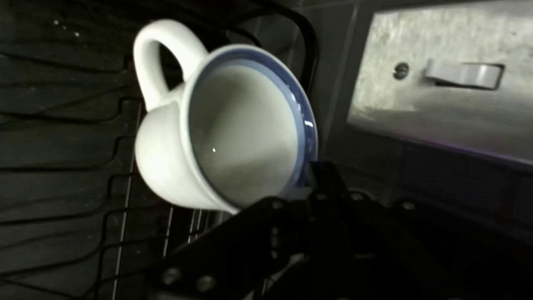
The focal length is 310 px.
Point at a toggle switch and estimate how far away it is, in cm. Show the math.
Position in the image: (464, 76)
Edge pixels: (462, 87), (464, 62)
Apparent size = sqrt((464 - 462)**2 + (87 - 62)**2) = 25 px
Actual size ~ 1.1 cm
Distance from the camera = focal length * actual size / apparent size = 310 * 1.1 / 25 = 13.6 cm
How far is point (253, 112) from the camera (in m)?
0.193
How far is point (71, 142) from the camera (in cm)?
20.5
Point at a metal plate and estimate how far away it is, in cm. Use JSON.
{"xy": [449, 110], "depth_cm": 13.8}
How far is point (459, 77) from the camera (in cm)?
13.2
